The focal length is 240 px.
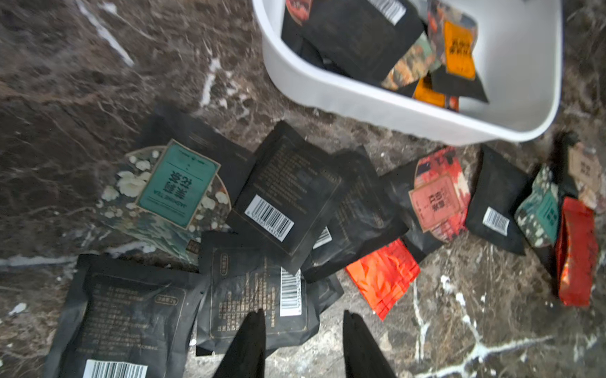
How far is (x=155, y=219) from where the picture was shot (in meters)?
0.167

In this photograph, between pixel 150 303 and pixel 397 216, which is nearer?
pixel 150 303

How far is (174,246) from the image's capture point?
0.170m

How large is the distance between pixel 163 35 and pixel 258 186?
0.128m

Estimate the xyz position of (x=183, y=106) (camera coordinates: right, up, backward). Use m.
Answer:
(-0.089, 0.058, -0.180)

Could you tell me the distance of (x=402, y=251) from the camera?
19.8 cm

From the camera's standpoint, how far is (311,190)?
181mm

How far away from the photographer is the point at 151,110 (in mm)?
174

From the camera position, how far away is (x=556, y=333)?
0.242m

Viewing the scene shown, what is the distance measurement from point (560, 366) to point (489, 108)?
0.874 ft

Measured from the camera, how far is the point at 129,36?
0.175 meters

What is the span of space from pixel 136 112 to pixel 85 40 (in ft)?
0.185

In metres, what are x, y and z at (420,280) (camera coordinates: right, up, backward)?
(0.108, -0.079, -0.212)

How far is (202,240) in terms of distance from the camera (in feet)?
0.562

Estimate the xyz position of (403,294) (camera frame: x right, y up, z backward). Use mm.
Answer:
(86, -85, -198)

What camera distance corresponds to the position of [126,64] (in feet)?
0.568

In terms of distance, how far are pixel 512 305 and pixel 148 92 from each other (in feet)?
1.232

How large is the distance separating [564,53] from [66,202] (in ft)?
1.723

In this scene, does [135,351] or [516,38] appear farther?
[516,38]

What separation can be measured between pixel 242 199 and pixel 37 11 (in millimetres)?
179

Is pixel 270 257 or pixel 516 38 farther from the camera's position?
pixel 516 38
